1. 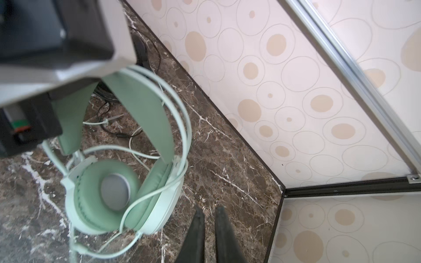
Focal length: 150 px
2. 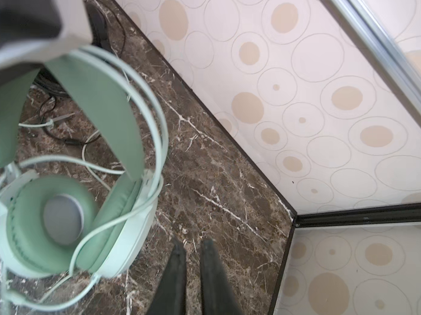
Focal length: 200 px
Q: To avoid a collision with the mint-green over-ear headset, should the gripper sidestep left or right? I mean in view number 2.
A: Right.
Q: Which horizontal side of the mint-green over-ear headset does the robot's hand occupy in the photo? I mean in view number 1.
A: Right.
